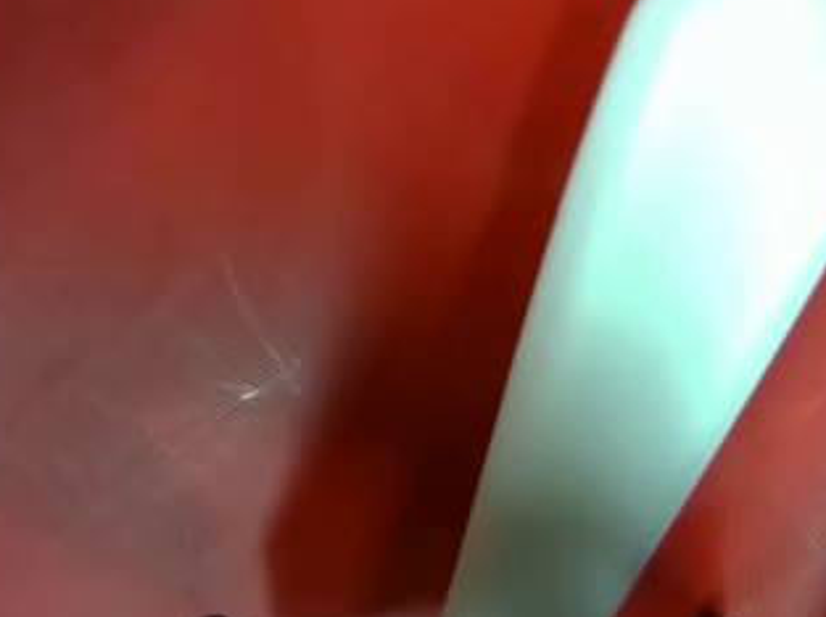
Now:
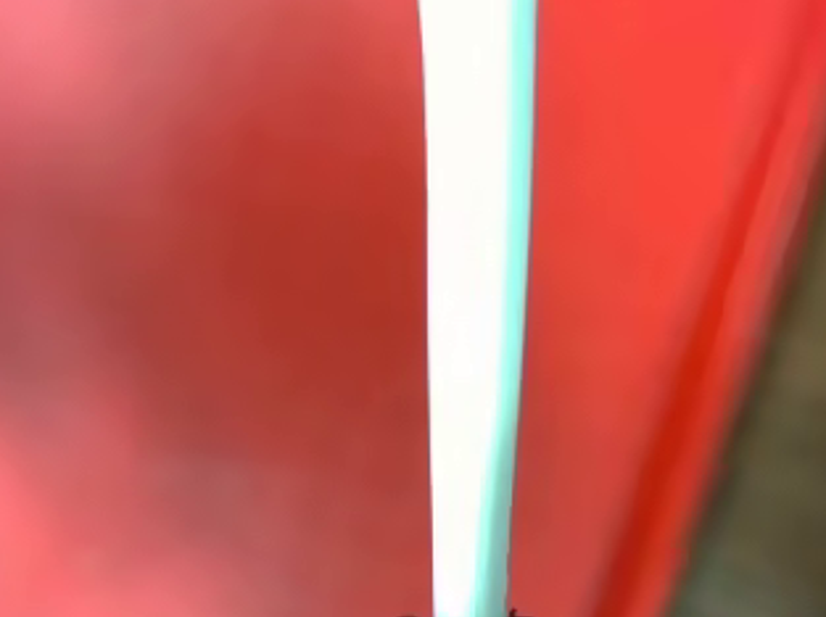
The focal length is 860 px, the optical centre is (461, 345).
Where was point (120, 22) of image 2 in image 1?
out of view
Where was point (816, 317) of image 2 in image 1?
out of view
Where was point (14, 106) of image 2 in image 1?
out of view
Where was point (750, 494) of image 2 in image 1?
out of view
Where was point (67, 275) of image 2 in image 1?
out of view
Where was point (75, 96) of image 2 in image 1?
out of view
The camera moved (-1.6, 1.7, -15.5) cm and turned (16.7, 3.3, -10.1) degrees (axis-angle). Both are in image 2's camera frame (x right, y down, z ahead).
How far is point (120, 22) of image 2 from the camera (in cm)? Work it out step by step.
Same point in image 1: out of view, so can't triangulate
Estimated depth ≈ 24.1 cm
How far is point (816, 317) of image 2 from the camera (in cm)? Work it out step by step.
Same point in image 1: out of view, so can't triangulate
Estimated depth ≈ 22.1 cm
